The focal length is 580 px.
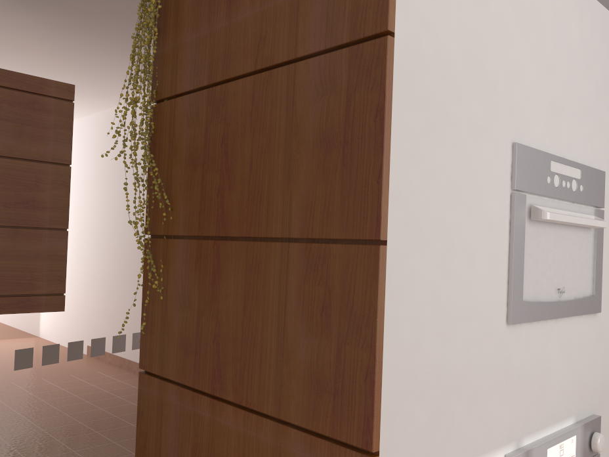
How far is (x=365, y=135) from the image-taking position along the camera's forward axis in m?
1.14

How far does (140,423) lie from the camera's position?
1.71 metres

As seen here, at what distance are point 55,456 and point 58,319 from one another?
3676 millimetres

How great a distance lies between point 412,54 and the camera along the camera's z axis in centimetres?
117

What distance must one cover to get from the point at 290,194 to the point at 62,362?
4997 millimetres

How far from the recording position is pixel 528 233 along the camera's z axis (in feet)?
4.95

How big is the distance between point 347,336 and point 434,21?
68cm

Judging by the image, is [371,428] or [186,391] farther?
[186,391]

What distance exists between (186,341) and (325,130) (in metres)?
0.71

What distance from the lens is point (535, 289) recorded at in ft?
5.06

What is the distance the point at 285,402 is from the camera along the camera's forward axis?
1.27 meters

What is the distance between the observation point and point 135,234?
1646 millimetres

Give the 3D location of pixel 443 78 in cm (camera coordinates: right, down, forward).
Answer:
(30, -32, 125)

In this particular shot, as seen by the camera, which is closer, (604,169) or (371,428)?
(371,428)

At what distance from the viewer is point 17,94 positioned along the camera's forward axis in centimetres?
290

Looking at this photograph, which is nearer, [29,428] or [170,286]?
[170,286]

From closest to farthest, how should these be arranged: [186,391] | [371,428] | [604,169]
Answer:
[371,428], [186,391], [604,169]

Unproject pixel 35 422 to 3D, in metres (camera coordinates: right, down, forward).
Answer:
(-1.72, 1.24, 3.71)

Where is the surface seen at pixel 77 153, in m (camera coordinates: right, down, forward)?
(-2.48, -0.81, 6.37)

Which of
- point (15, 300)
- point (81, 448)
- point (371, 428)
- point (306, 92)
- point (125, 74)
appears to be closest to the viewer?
point (371, 428)

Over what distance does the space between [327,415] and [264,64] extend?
80cm

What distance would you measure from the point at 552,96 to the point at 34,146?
96.5 inches

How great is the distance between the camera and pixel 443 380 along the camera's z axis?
1.25 meters
